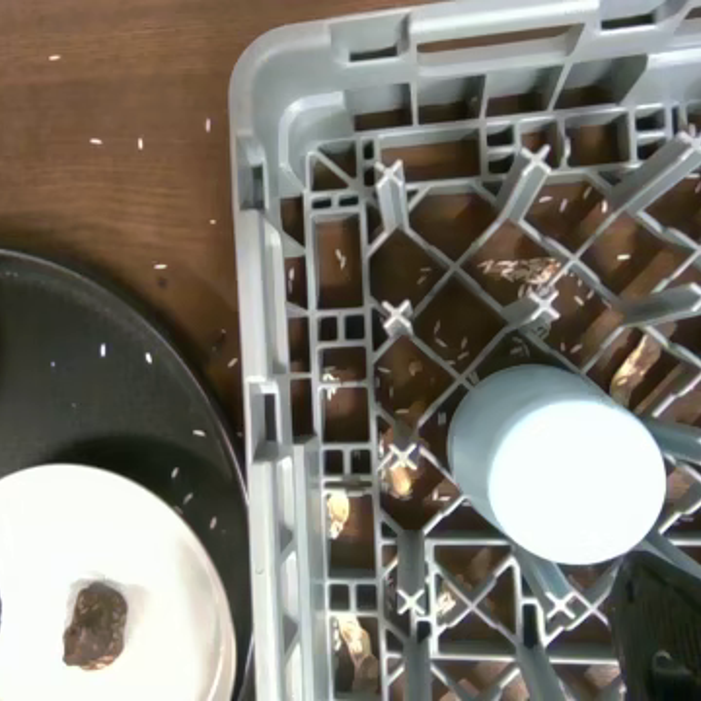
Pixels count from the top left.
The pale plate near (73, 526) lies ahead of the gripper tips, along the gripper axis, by 20.6 cm.
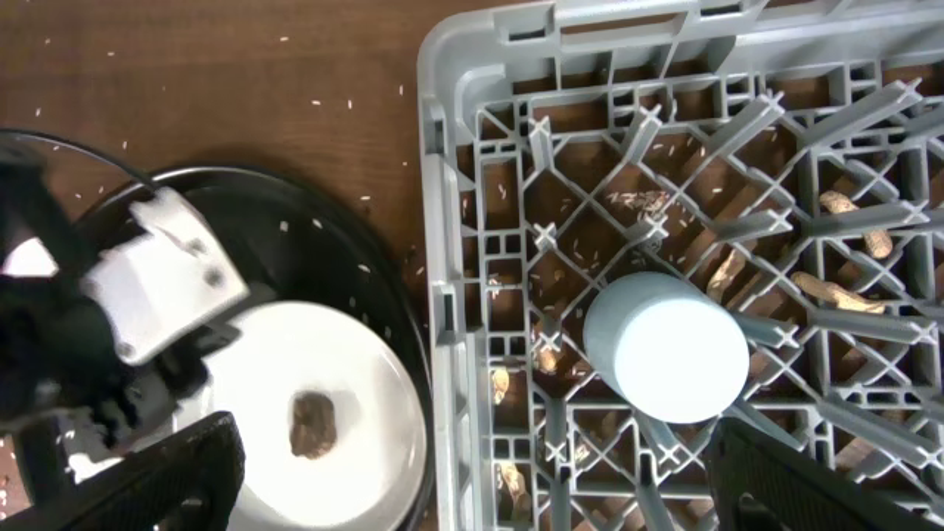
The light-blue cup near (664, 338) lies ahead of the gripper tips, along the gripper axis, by 10.4 cm.
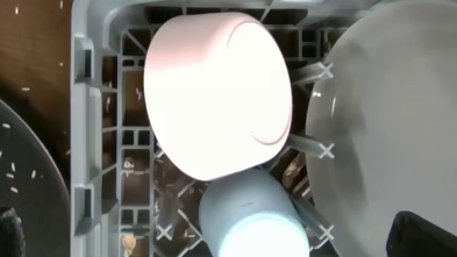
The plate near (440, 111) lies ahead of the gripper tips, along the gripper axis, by 11.9 cm.
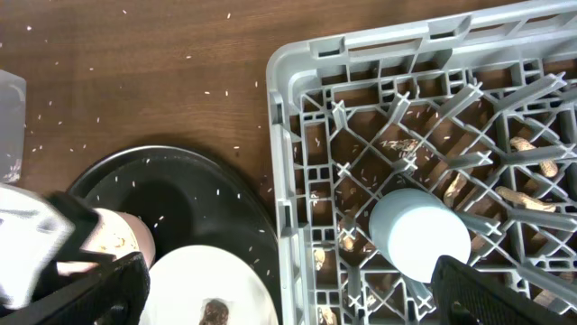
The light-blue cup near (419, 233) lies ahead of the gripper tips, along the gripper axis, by 9.8 cm.
